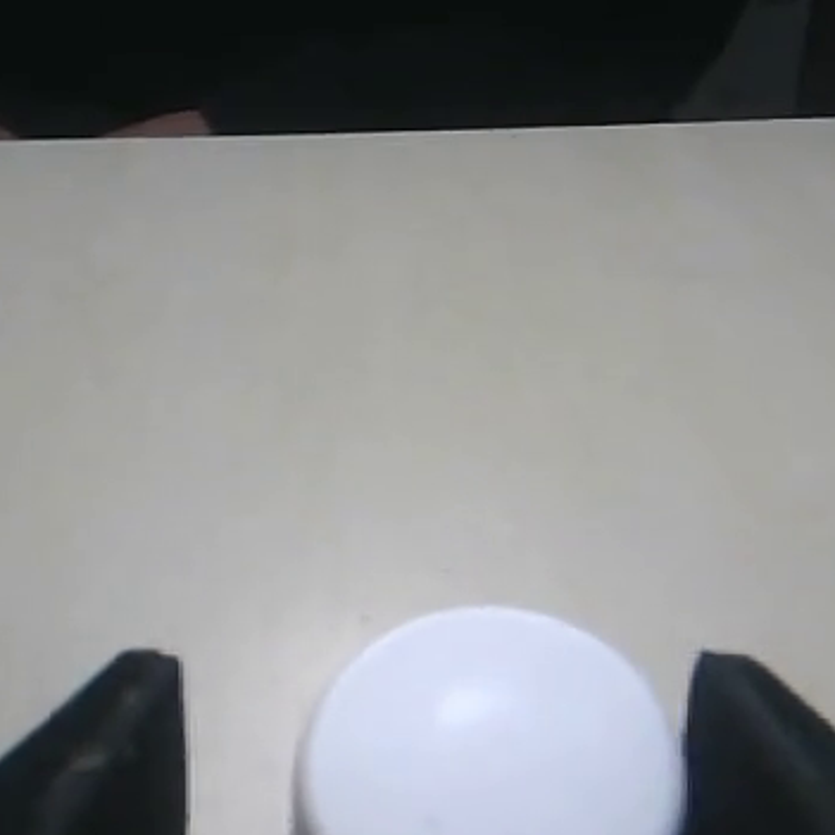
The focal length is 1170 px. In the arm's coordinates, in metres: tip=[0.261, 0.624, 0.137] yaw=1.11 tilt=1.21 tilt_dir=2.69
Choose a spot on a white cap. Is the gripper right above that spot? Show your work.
White cap: pixel (486, 793)
Going straight down, the gripper lands at: (440, 732)
Offset right in the picture ≈ 0.004 m
Offset up in the picture ≈ -0.008 m
Picture right, in the arm's axes = (cos(yaw), sin(yaw)) = (cos(1.11), sin(1.11)) = (0.445, 0.896)
Picture up, in the arm's axes = (-sin(yaw), cos(yaw)) = (-0.896, 0.445)
Move = offset right · picture right + offset up · picture up = 0.004 · (0.445, 0.896) + (-0.008) · (-0.896, 0.445) = (0.009, 0.000) m
Goal = tip + move = (0.261, 0.624) + (0.009, 0.000) = (0.270, 0.624) m
Distance to move = √(0.009² + 0.000²) = 0.009 m
Lined up (within 0.02 m)? 0.009 < 0.02, so yes
